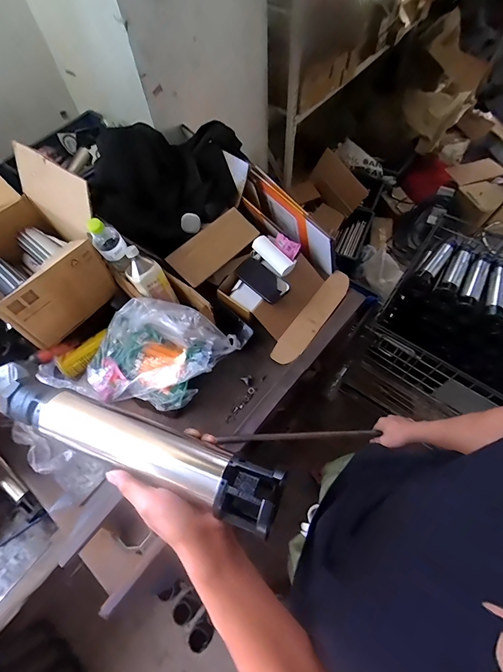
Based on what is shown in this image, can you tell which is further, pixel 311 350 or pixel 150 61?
pixel 150 61

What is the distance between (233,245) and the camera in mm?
1017

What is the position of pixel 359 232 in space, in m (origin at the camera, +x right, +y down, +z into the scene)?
(0.682, -0.648, 2.065)

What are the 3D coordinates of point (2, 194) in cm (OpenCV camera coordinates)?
(-66.4, -37.6, 87.7)

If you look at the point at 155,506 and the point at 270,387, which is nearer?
the point at 155,506

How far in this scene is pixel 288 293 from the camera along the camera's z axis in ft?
3.052

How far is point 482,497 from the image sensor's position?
0.912 feet

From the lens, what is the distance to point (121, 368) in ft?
2.837

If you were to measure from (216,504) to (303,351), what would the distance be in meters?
0.642

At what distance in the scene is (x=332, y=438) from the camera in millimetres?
791

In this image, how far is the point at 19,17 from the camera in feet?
3.712

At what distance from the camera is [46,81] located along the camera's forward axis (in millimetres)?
1283

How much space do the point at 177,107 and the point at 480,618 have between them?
152.0 centimetres

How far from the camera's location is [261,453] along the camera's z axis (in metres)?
1.371

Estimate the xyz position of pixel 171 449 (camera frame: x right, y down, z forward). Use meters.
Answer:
(-0.089, 0.126, 0.365)

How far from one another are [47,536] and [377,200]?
8.277 ft

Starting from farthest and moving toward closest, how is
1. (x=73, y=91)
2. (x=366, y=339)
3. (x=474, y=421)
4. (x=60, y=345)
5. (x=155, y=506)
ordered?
(x=366, y=339) > (x=73, y=91) > (x=60, y=345) > (x=474, y=421) > (x=155, y=506)

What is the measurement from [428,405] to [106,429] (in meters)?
1.126

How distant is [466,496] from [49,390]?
496 millimetres

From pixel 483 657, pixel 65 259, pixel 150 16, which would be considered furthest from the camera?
pixel 150 16

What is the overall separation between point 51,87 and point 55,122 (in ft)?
0.391

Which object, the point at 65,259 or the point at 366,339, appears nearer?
the point at 65,259

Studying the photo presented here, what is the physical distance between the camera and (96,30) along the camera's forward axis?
3.273ft
